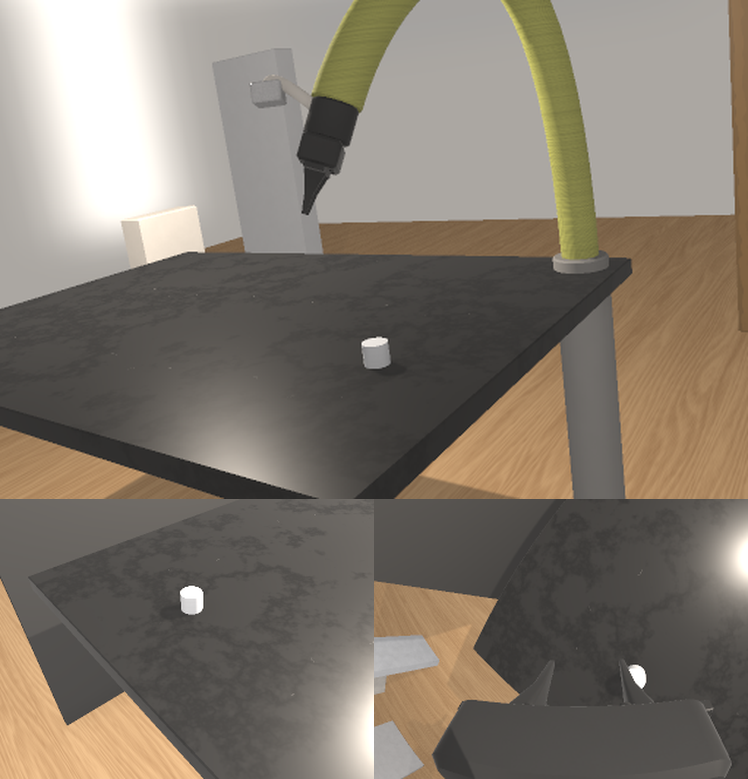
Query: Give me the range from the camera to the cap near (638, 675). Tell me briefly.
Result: Roughly 28.0 cm from the viewpoint.
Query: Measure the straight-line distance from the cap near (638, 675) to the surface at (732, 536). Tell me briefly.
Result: Close to 26.4 cm.
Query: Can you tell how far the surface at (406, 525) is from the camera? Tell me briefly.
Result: Approximately 33.9 cm.
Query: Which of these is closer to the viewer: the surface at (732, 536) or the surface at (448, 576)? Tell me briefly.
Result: Pretty sure it's the surface at (732, 536).
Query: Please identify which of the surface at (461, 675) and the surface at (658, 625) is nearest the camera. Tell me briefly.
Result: The surface at (658, 625), it seems.
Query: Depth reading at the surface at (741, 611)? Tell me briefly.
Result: Somewhere near 24.2 cm.
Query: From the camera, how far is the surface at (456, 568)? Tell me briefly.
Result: Maybe 54.4 cm.
